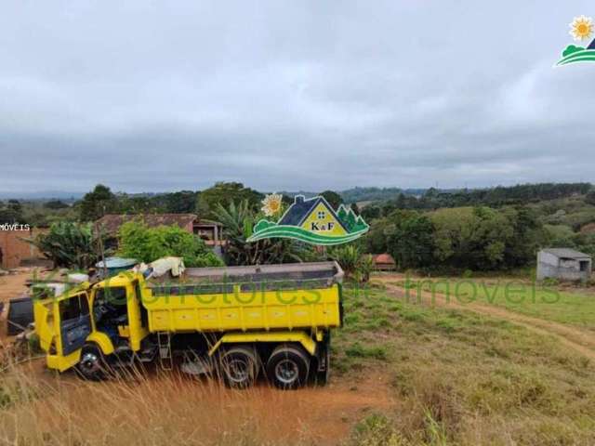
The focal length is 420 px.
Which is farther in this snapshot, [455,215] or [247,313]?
[455,215]

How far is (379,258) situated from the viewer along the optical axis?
40.8m

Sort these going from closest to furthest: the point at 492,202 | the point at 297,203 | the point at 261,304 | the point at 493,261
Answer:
1. the point at 261,304
2. the point at 297,203
3. the point at 493,261
4. the point at 492,202

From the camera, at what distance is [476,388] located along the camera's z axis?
5.10m

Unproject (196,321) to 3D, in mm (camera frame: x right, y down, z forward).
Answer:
(-1485, 1457, 6254)

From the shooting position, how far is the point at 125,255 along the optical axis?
942 cm

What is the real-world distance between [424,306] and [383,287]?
507 cm

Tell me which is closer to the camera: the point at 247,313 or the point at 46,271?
the point at 247,313

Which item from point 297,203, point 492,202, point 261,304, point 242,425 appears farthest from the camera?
point 492,202

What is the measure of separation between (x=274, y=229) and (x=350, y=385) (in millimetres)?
4306

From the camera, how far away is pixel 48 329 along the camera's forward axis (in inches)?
250

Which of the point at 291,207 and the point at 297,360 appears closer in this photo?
the point at 297,360

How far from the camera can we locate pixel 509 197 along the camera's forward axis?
77.6m

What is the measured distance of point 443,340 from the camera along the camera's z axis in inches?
344

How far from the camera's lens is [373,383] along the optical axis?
254 inches

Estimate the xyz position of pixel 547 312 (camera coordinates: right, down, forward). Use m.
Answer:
(7.88, 2.83, 13.41)

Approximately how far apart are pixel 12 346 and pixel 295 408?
523 centimetres

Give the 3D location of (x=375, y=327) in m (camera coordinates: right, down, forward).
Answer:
(1.73, 2.33, 9.48)

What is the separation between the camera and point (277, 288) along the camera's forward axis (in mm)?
6191

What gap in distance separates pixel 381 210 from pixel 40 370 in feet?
177

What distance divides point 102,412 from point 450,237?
38.0 m

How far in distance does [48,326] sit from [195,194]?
4691cm

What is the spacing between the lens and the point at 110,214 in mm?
29719
